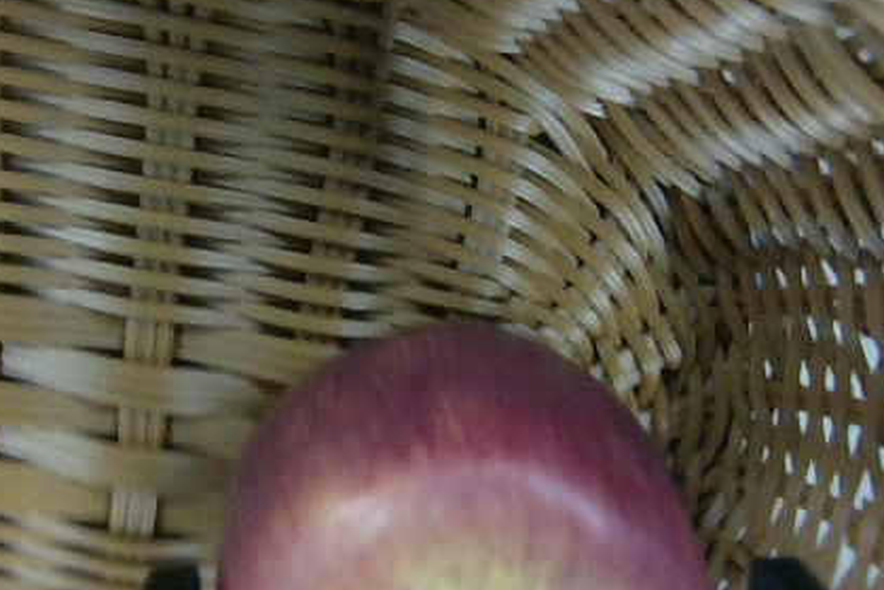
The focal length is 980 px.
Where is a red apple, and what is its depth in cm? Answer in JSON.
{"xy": [462, 561], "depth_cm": 13.6}
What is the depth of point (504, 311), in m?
0.189
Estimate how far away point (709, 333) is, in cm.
19.9
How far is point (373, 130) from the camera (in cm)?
17.9
